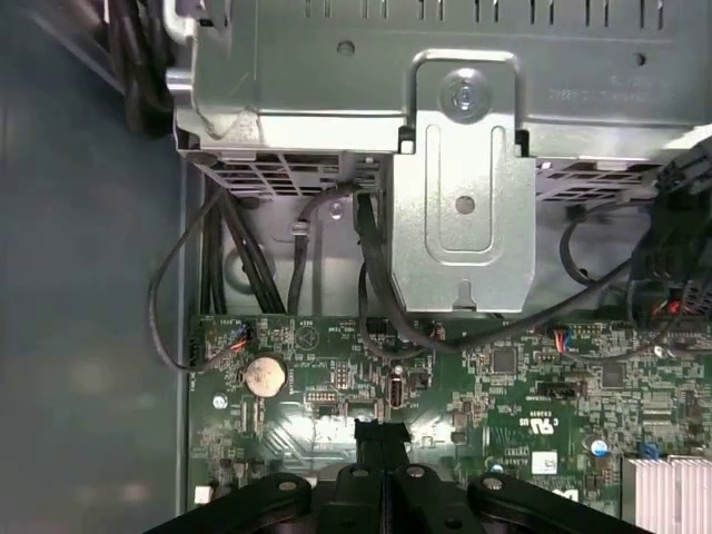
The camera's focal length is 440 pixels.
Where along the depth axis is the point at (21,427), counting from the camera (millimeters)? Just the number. 115
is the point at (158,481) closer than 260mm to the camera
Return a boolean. True
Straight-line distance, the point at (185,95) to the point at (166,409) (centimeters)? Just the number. 14.2
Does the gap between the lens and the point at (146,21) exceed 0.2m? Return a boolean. False
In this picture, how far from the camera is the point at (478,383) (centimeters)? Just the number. 23.0
